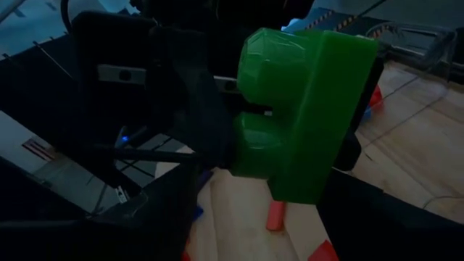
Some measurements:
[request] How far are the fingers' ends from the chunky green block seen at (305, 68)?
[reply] 5.3 cm
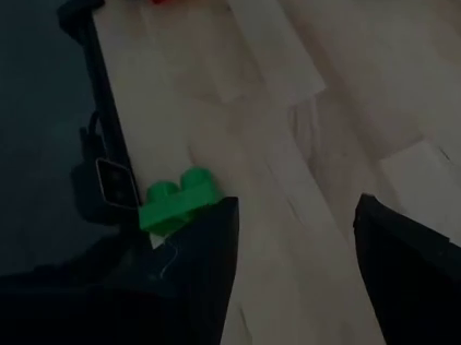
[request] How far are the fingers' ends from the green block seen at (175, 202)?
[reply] 18.7 cm
